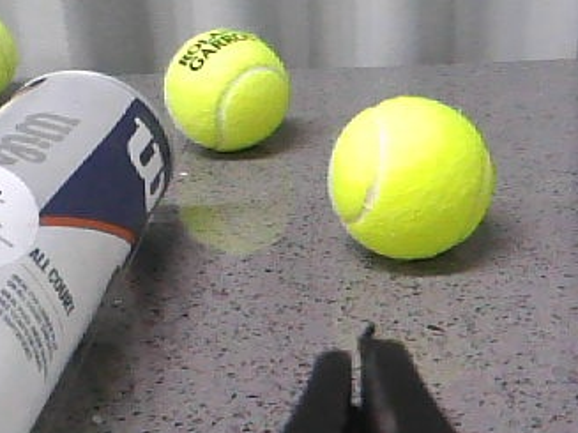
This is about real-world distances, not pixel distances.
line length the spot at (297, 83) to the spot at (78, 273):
38 cm
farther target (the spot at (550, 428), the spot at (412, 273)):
The spot at (412, 273)
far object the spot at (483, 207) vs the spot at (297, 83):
The spot at (297, 83)
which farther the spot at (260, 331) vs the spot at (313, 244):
The spot at (313, 244)
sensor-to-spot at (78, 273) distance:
27 cm
